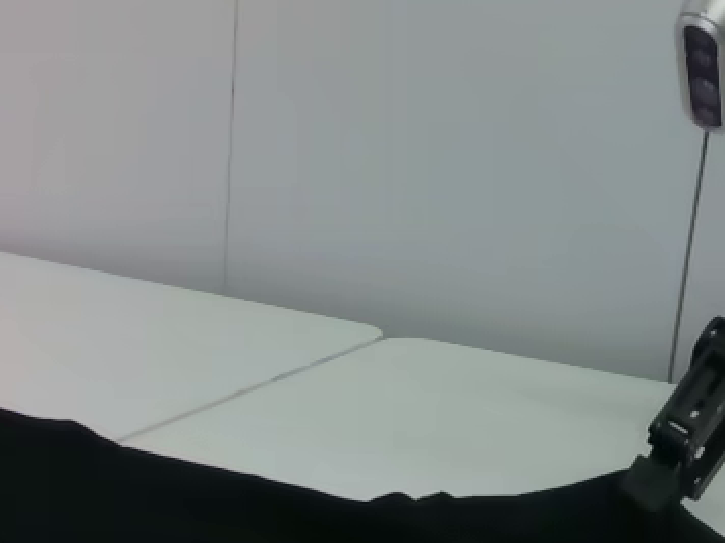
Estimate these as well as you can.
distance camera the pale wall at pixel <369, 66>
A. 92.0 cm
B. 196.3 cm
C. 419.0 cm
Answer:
A
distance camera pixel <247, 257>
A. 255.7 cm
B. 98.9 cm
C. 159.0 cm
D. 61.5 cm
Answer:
B
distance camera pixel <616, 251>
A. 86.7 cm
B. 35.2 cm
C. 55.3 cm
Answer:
A
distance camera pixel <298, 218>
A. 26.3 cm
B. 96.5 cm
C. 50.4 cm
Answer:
B
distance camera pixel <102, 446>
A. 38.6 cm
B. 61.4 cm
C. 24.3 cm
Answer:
B
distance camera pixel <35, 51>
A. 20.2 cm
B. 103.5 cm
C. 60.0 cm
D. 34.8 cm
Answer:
B
